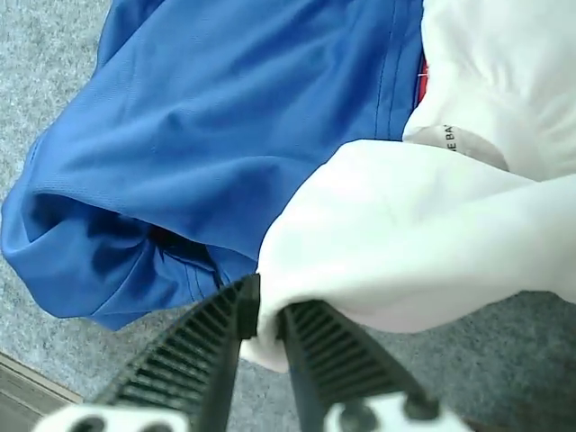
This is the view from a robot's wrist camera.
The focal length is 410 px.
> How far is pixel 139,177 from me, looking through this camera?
20.7 cm
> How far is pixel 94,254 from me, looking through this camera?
21.3 cm
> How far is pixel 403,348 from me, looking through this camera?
22.2 cm
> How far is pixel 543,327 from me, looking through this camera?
20.6 cm
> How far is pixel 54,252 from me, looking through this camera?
21.2 cm
